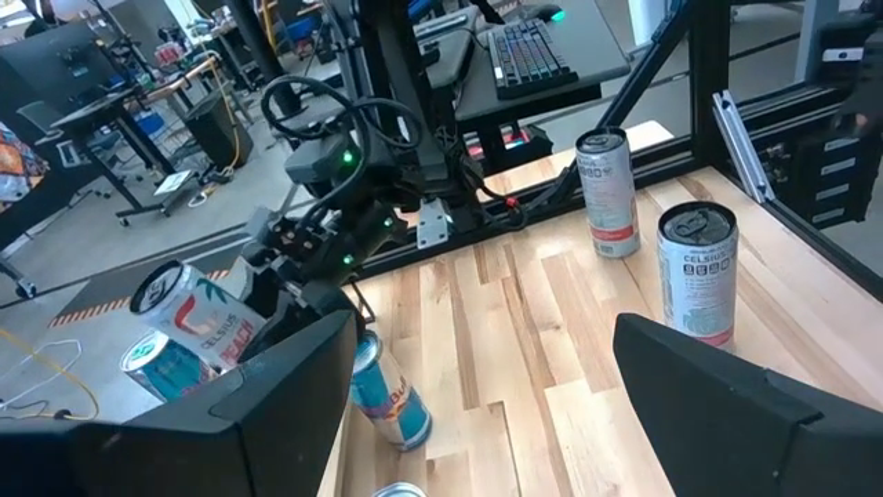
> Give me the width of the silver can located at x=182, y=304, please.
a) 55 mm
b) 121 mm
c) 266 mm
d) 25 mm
a
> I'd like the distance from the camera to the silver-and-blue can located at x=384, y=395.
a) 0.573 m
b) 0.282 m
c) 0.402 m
c
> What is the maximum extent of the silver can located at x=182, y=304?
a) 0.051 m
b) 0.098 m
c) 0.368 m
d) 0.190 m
b
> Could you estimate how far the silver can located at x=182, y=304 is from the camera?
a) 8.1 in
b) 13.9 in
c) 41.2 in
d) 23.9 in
b
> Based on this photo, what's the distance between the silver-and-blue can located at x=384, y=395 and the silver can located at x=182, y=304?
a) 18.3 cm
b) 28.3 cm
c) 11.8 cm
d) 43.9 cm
a
